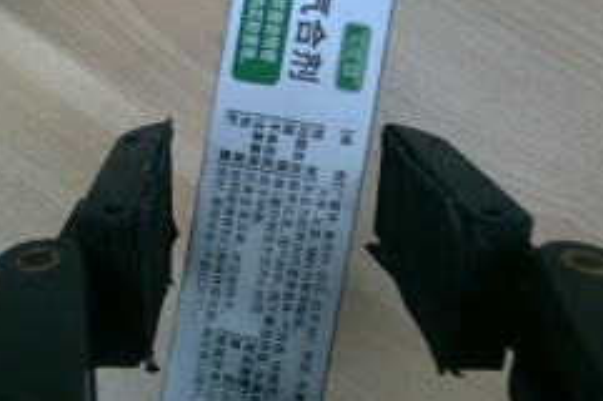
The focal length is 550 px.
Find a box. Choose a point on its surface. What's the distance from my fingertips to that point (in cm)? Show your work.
Where the fingertips would meet: at (272, 161), depth ≈ 11.2 cm
Box: at (301, 141), depth ≈ 9.4 cm
Forward = object depth − fingertip depth = 9.4 − 11.2 = -1.8 cm
Right of the fingertips ≈ 0.4 cm
Down from the fingertips ≈ -0.4 cm
Straight-line distance = √(forward² + right² + down²) = √((-1.8)² + 0.4² + (-0.4)²) = 1.9 cm
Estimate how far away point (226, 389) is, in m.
0.10
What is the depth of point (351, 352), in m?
0.18
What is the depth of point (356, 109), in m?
0.09
